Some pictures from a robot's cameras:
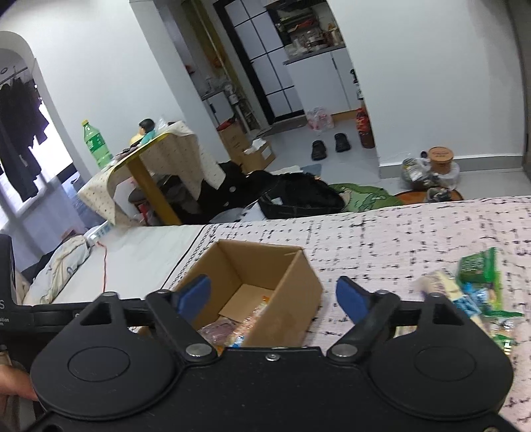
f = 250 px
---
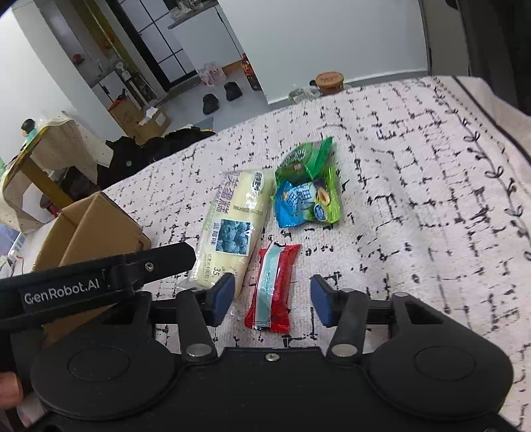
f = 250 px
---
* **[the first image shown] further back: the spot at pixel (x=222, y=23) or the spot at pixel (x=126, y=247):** The spot at pixel (x=222, y=23)
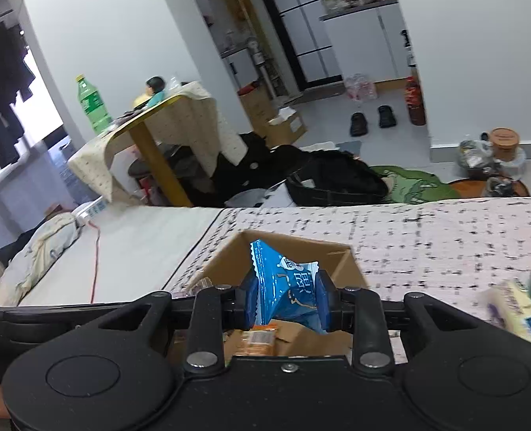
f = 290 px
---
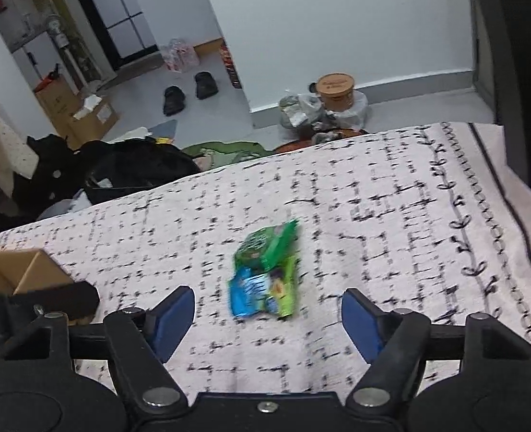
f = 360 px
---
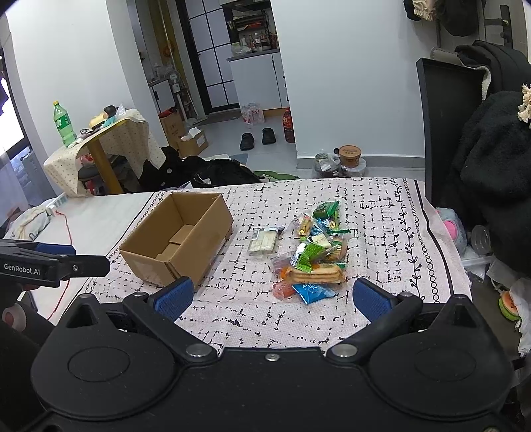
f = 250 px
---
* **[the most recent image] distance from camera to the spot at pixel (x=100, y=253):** 0.59 meters
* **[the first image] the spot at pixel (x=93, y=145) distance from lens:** 0.80 meters
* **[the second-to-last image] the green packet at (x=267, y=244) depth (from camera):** 0.29 meters
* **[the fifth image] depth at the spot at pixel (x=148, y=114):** 1.68 meters
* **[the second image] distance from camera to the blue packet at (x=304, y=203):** 0.19 meters
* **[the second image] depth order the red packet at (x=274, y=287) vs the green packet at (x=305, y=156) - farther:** The green packet
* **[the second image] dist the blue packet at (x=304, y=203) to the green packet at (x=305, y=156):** 0.04 meters
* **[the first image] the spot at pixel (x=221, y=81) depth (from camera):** 2.77 meters
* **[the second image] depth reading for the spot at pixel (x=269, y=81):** 1.14 meters
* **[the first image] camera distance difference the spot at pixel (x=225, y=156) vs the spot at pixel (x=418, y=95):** 0.94 meters
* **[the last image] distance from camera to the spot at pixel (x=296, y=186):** 0.64 meters
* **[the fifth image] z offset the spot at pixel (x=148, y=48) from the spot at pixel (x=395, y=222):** 1.89 meters
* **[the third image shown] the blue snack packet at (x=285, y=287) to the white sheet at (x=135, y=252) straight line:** 0.63 meters
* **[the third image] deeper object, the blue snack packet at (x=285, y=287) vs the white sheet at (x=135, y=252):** The white sheet
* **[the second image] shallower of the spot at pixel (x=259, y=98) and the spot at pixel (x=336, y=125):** The spot at pixel (x=336, y=125)
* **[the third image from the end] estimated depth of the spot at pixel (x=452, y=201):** 0.36 meters
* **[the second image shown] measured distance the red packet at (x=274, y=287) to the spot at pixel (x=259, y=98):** 1.53 meters
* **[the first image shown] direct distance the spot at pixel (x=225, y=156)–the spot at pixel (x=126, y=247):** 1.27 meters
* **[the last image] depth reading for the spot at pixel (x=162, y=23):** 2.28 meters
